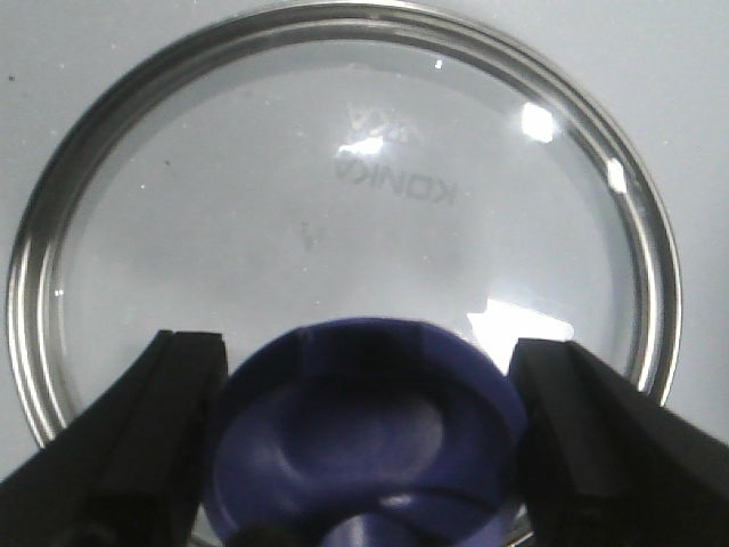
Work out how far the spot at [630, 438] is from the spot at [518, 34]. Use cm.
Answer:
10.1cm
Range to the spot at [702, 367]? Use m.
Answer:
0.169m
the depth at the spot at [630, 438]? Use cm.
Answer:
8.2cm
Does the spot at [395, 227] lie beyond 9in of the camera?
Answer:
no
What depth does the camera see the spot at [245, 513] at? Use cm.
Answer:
9.3cm
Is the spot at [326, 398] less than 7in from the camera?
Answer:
yes
